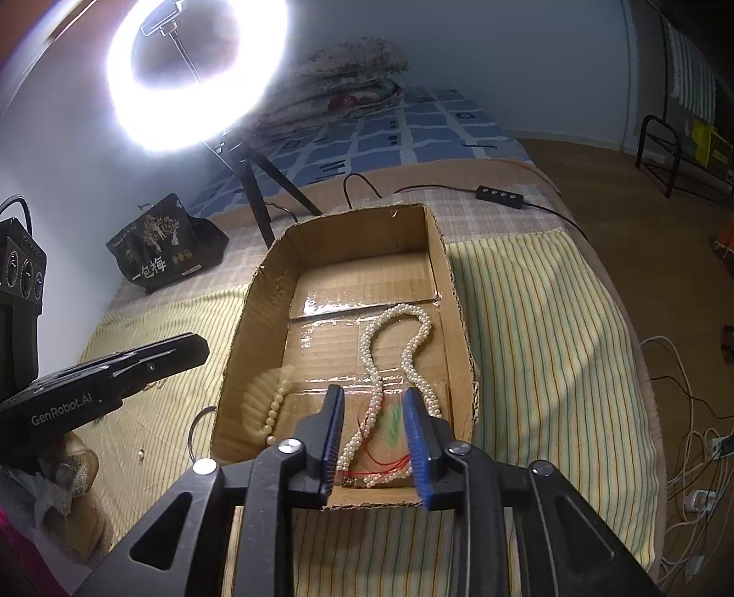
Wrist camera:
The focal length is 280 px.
closer to camera (the surface at (x=224, y=320) vs the surface at (x=558, y=261)) = surface at (x=558, y=261)
the surface at (x=226, y=482) distance to camera (cm) = 6.1
Euclidean the surface at (x=226, y=482)–the surface at (x=558, y=261) (cm) = 32.9
estimated depth of the surface at (x=249, y=418) (cm) = 20.9
depth to the surface at (x=484, y=99) (cm) = 108.6
the surface at (x=501, y=447) depth from viewpoint (cm) = 17.8
